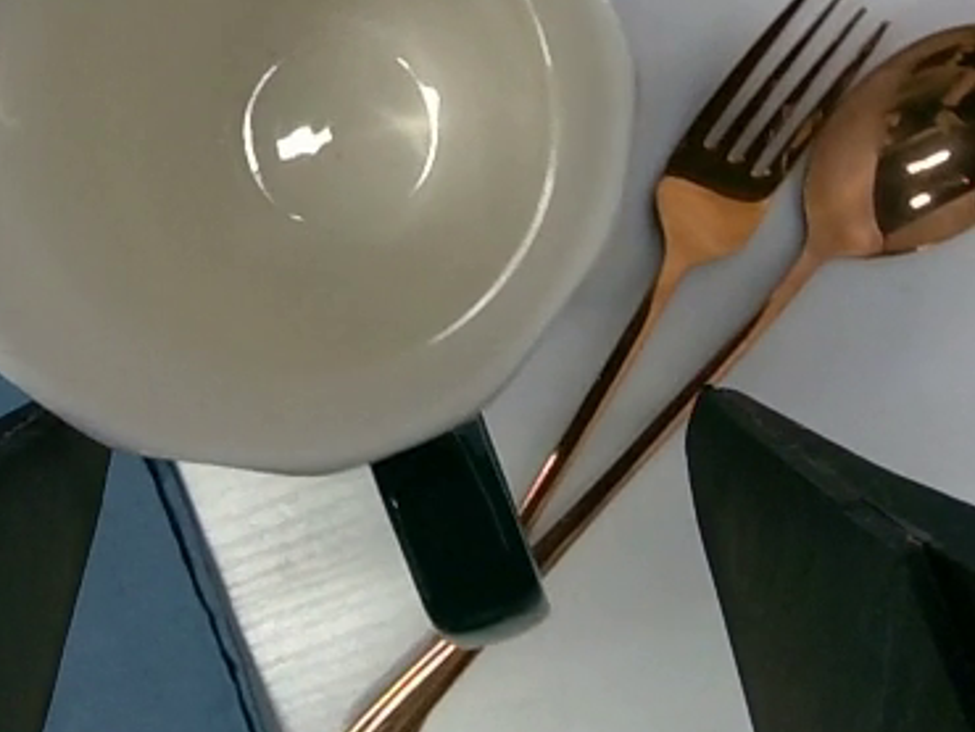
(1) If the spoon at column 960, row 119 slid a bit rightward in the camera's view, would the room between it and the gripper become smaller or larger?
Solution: Larger
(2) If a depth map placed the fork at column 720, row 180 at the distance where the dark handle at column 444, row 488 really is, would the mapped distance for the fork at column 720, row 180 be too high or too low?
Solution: Too low
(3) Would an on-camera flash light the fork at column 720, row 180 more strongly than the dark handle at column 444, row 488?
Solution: No
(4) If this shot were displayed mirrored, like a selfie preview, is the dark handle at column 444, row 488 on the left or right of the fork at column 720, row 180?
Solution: Right
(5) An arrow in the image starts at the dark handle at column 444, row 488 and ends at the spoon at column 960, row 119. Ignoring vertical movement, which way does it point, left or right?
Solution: Right
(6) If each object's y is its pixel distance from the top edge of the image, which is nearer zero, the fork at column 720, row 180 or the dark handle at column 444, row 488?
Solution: The fork
